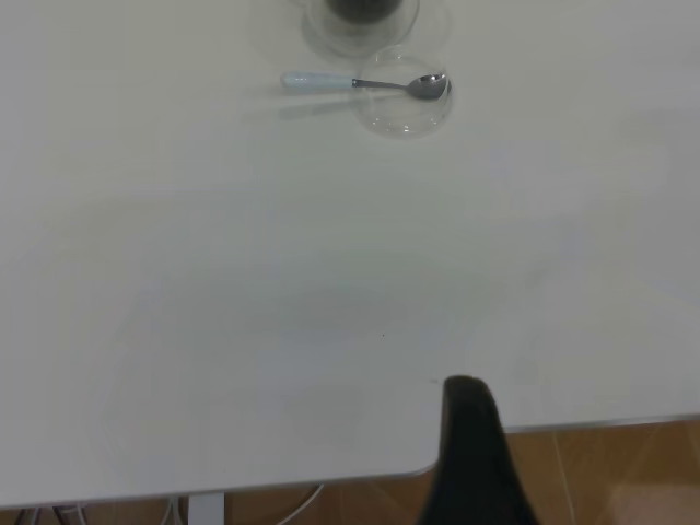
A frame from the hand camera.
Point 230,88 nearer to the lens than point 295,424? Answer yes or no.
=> no
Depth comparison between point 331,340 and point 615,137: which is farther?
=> point 615,137
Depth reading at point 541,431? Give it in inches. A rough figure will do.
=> ~19 inches
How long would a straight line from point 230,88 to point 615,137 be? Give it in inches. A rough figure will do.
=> ~13 inches
